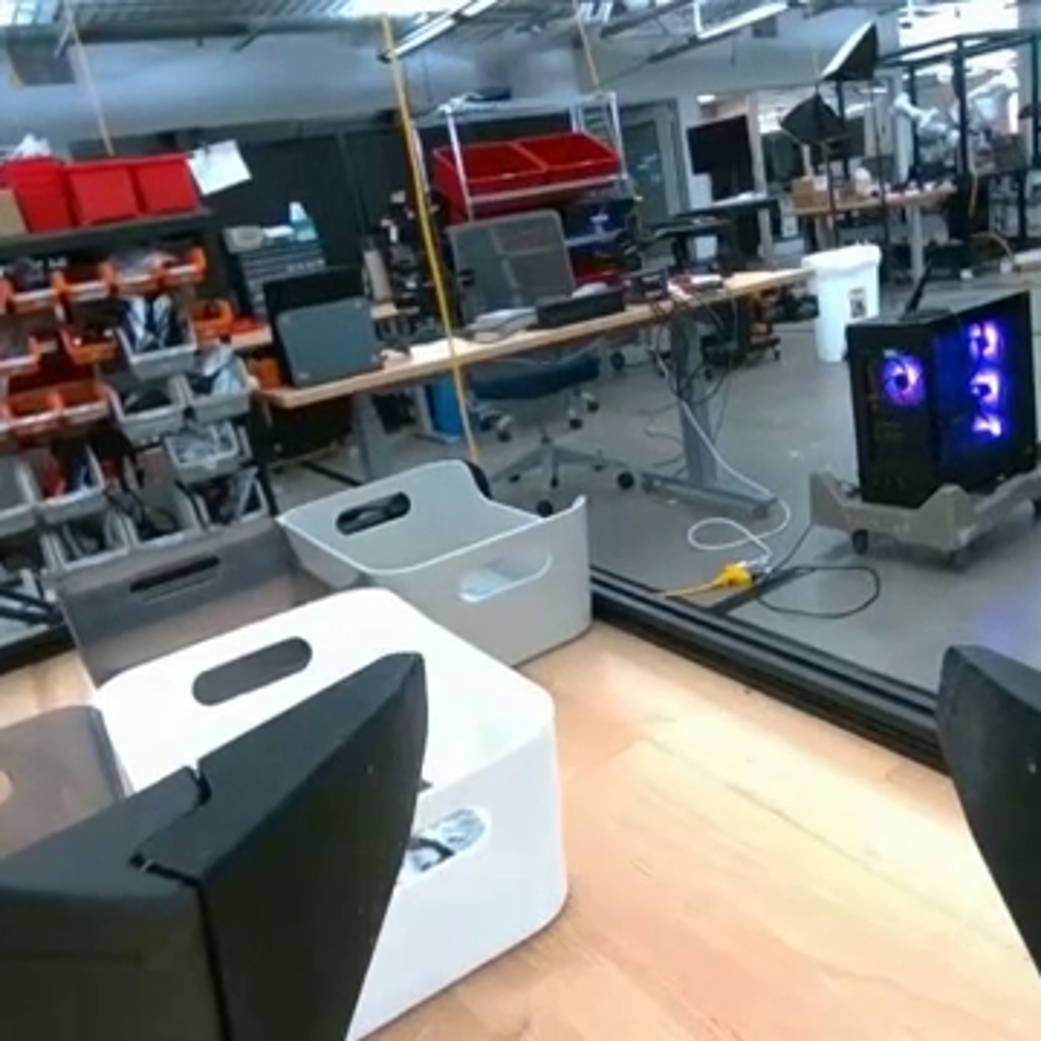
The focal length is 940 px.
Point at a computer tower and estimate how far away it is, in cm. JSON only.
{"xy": [941, 362], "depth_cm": 246.2}
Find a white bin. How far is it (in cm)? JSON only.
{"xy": [484, 562], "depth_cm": 51.8}
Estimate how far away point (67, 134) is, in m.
4.127
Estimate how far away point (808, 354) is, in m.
4.445
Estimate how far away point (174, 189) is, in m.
2.142
